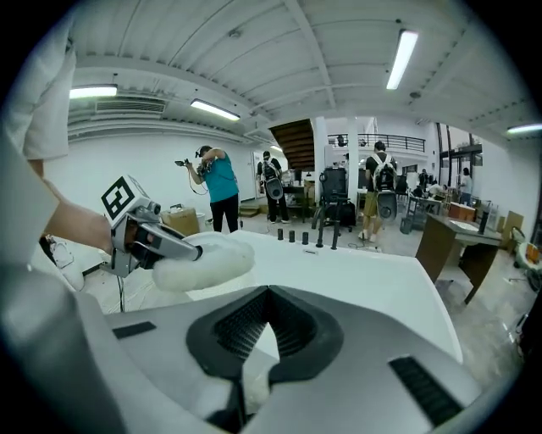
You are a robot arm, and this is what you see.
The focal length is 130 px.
Query: Can you tell how far point column 219, row 133 is from the camera, in feet? Round it. Tell me briefly.
Result: Maybe 9 feet.
Query: Say how far point column 219, row 133 is from point column 347, row 184. Use feet. Round it. Tell me briefly.
Result: Just about 11 feet.
Query: What's the z-distance of point column 321, row 120 from the camera, in feet? Round it. Tell me briefly.
Result: Estimated at 10 feet.
Query: distance point column 276, row 256 and point column 273, row 109
Use feet. Round it. Answer in a sentence.
Result: It comes to 11 feet.
